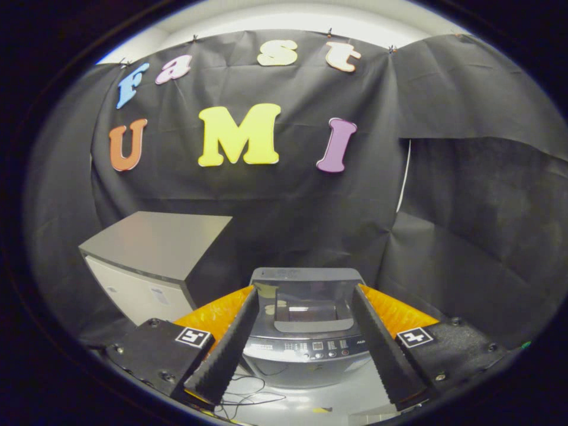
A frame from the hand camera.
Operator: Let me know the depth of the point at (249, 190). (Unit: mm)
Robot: Approx. 820mm
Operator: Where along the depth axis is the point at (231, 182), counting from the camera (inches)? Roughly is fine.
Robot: Approx. 32in
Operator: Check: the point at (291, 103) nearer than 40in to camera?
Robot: Yes
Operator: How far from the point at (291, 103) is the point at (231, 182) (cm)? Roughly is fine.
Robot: Approx. 46cm
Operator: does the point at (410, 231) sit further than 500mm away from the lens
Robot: Yes
